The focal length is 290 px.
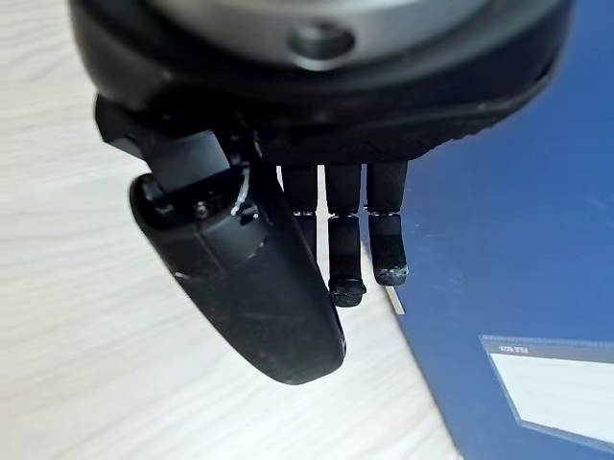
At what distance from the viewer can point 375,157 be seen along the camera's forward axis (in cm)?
7.9

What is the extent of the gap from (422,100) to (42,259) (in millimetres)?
246

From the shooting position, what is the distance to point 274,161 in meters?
0.079

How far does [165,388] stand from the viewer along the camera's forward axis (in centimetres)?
20.5

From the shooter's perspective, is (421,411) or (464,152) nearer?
(464,152)

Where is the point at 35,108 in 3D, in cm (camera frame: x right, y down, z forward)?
(-20.2, -9.9, 21.6)

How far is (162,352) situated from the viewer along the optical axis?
20.9 centimetres

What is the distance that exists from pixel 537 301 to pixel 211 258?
0.566ft

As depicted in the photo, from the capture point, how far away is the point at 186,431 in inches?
8.08

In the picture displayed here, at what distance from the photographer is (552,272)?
0.142 metres

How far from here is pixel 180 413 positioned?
8.11 inches

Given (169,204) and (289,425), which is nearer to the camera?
(169,204)

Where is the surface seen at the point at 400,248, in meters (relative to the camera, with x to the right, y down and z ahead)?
(0.045, 0.004, 0.137)

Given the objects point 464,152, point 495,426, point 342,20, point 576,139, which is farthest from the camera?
point 495,426

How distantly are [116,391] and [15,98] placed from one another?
22.5cm

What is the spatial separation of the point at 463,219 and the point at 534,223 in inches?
1.40

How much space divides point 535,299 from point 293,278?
0.152 metres

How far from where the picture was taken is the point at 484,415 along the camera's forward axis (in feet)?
0.729

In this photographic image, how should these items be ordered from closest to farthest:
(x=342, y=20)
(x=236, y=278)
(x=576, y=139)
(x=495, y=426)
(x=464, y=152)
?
1. (x=342, y=20)
2. (x=236, y=278)
3. (x=576, y=139)
4. (x=464, y=152)
5. (x=495, y=426)

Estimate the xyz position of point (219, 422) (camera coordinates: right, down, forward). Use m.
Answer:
(-0.063, 0.133, 0.213)

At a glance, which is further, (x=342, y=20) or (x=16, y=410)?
(x=16, y=410)

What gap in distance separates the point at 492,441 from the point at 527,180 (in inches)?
8.27

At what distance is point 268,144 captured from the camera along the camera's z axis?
0.216 ft
